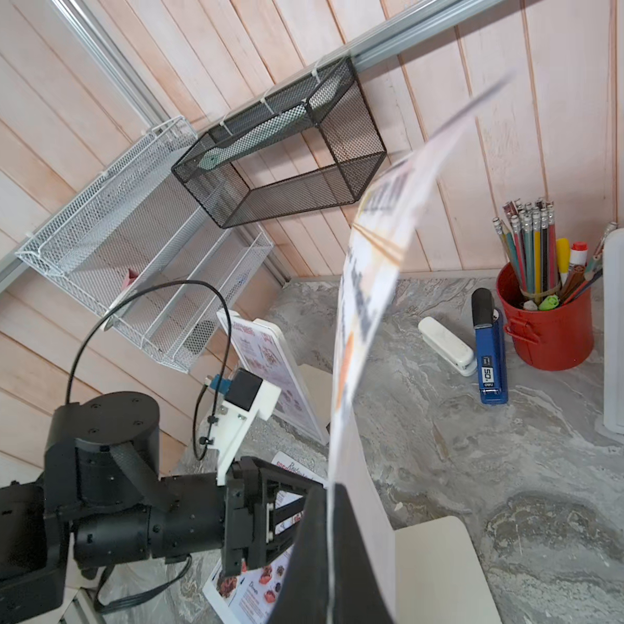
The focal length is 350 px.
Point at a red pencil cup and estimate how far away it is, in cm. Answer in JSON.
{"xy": [553, 336], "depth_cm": 41.3}
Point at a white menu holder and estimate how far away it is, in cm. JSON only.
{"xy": [261, 347], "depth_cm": 51.8}
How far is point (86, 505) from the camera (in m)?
0.240
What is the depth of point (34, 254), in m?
0.559
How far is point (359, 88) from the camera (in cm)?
47.0
